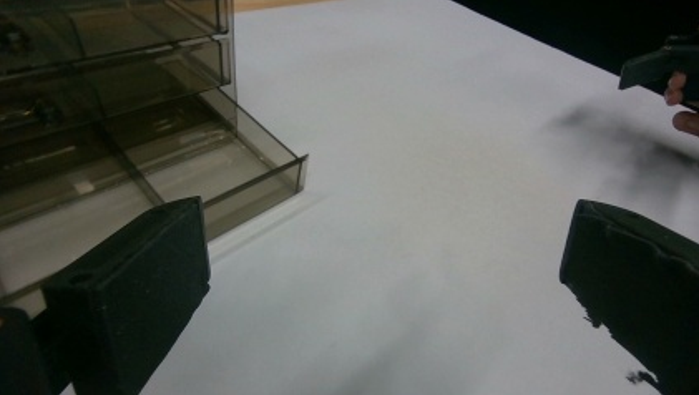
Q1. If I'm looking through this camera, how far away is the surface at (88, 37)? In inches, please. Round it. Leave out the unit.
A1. 7

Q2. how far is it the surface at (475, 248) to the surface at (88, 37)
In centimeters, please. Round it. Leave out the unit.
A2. 24

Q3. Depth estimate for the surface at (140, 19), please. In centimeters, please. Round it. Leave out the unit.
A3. 18

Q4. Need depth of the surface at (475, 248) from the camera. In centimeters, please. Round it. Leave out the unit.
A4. 23

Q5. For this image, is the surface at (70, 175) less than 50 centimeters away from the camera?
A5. Yes

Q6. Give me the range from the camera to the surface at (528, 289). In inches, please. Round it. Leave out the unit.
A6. 8

